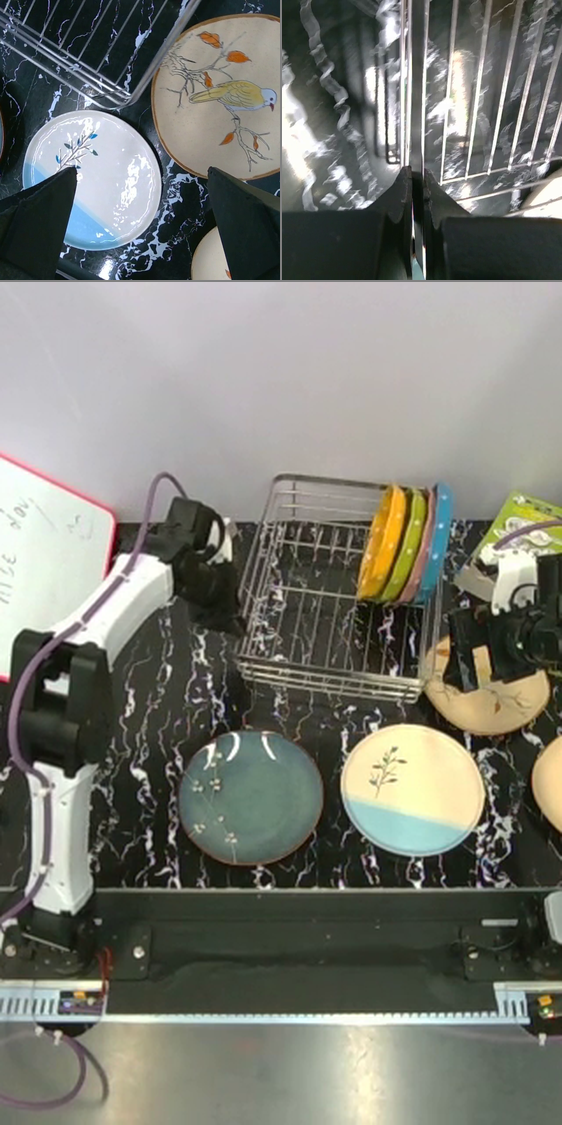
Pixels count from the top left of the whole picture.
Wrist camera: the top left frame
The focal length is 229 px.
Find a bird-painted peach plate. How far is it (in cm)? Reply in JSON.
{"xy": [240, 93], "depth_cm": 28.3}
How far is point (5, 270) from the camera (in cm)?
7.4
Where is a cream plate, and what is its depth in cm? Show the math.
Pixel: (100, 175)
Opposite edges: (52, 120), (139, 234)
Span in pixels = √((139 − 52)² + (234 − 120)²) = 143 px
Actual span ≈ 20.5 cm
Distance from the camera = focal length × actual span ÷ span in pixels = 229 × 20.5 ÷ 143 = 32.8 cm
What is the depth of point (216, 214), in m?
0.13
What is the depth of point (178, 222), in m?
0.33
